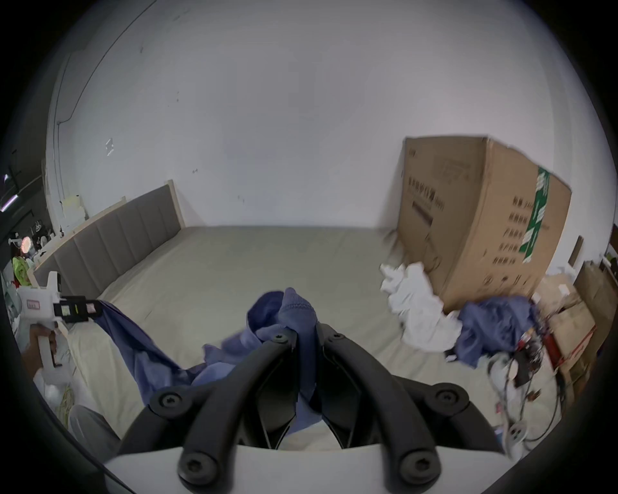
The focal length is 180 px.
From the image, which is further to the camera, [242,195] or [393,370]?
[242,195]

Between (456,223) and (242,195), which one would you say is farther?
(242,195)

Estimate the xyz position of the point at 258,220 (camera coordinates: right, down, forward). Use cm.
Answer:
(-31.8, -16.7, 110.8)

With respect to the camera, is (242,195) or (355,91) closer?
(355,91)

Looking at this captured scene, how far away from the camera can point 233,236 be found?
3.211ft

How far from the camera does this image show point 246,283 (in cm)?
63.2

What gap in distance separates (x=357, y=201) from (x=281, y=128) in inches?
21.96

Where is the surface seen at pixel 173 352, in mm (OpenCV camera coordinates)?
(-382, 298, 366)

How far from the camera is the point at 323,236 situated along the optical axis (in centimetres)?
91.1

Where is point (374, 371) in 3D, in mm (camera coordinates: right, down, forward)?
(26, 48, 58)

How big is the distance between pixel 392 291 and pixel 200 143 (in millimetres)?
1305

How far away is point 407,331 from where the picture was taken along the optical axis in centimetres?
39.7

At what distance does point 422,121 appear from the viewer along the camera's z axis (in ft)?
2.11

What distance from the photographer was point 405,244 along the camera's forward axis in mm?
798

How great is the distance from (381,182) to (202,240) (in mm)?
1053

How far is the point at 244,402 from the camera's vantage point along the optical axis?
43mm

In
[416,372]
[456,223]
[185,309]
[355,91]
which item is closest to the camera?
[416,372]

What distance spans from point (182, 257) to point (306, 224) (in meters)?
0.72

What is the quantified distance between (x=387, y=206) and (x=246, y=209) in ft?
2.73

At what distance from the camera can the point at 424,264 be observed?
56.7 centimetres

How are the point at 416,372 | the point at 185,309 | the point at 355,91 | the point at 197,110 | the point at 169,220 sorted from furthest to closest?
the point at 169,220
the point at 197,110
the point at 355,91
the point at 185,309
the point at 416,372

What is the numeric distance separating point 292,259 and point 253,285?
7.98 inches

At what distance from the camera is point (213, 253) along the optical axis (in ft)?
2.72
